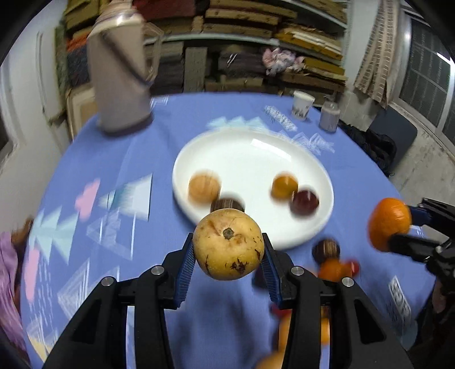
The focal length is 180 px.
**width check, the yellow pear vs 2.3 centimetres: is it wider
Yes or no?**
Yes.

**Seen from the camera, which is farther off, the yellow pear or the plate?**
The plate.

